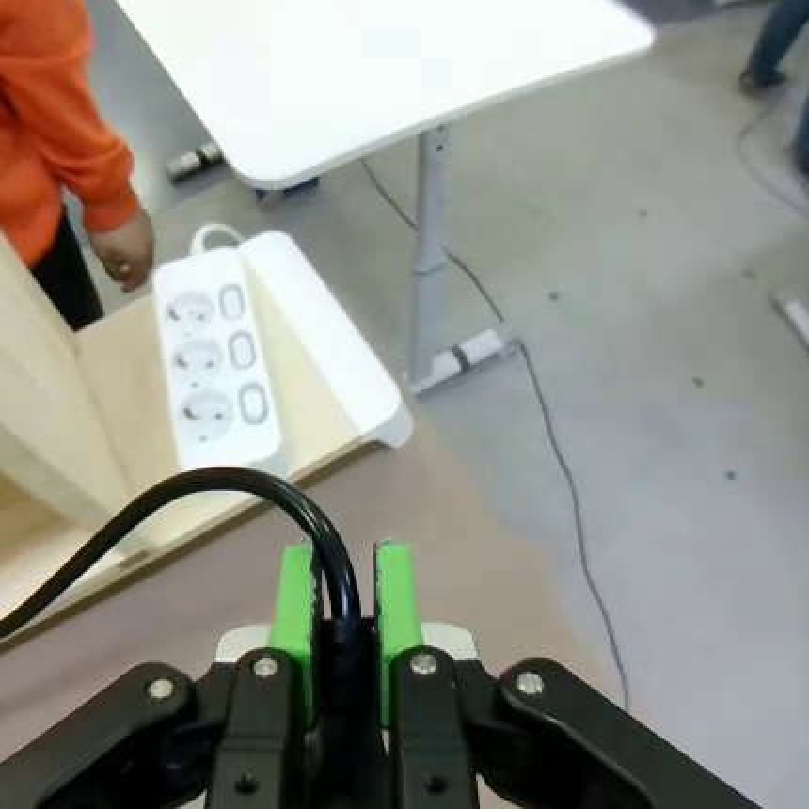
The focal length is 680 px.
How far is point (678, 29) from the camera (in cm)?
216.0
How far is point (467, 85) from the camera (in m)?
0.713
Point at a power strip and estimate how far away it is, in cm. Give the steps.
Position in the image: (222, 367)
Opposite edges: (166, 376), (264, 358)
Size in pixels = √((264 − 166)² + (376 − 358)²) = 100 px
Physical size ≈ 7.1 cm
Depth = focal length × physical size ÷ size in pixels = 680 × 7.1 ÷ 100 = 48.3 cm
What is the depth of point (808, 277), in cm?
159.4
